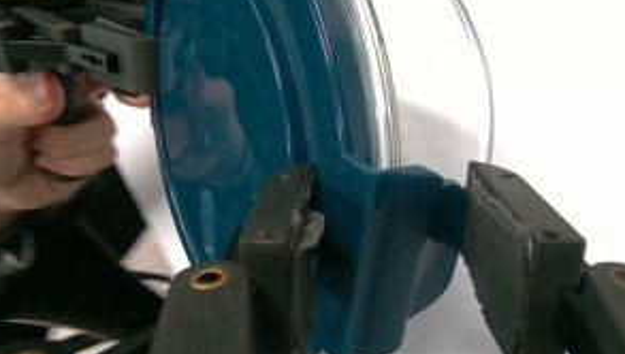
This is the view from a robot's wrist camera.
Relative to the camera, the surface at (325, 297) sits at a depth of 9.7 cm.
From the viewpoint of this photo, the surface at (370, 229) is 8.4 cm away.
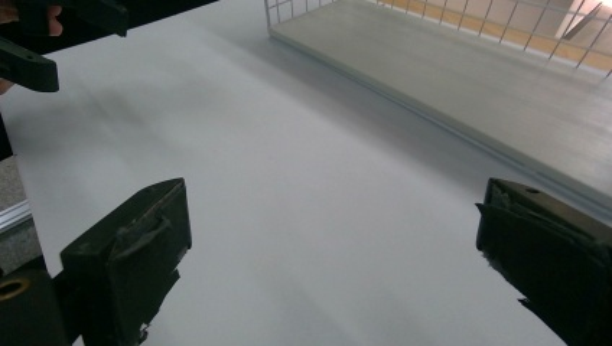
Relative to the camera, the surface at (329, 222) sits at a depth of 22.3 cm.
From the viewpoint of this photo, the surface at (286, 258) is 20.7 cm away.
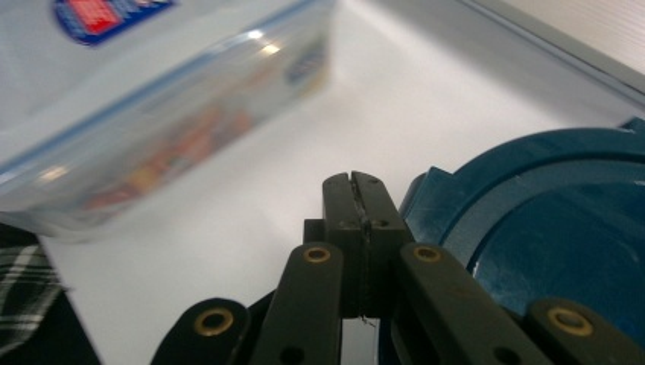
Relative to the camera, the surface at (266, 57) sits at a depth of 15.6 cm.
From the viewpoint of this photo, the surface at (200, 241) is 17.7 cm away.
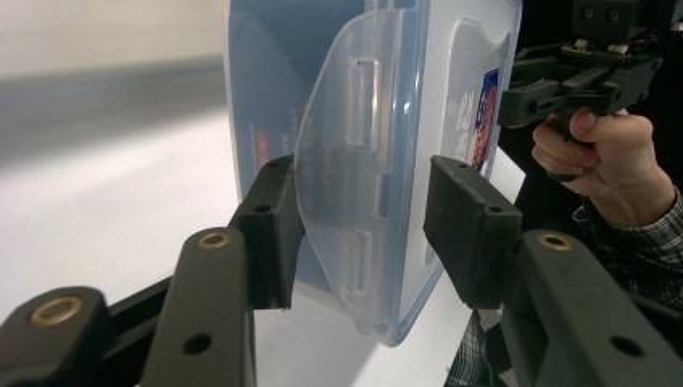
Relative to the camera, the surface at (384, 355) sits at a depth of 23.4 cm.
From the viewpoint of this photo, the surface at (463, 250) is 9.0 cm away.
